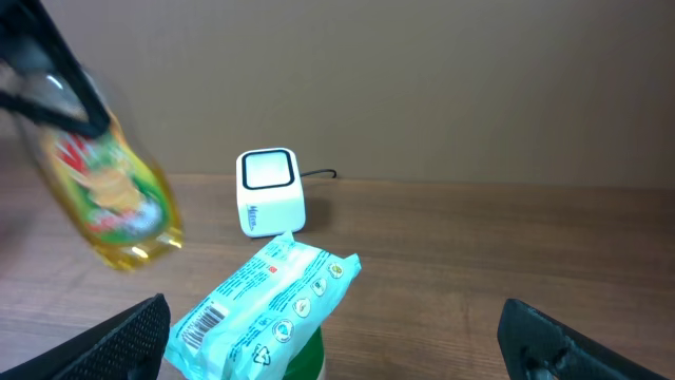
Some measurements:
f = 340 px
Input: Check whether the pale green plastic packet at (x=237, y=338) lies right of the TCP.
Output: nope
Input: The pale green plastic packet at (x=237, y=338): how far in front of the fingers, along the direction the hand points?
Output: roughly 60 millimetres
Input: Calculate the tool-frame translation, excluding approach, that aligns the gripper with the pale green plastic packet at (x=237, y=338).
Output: left by 51 millimetres; down by 76 millimetres
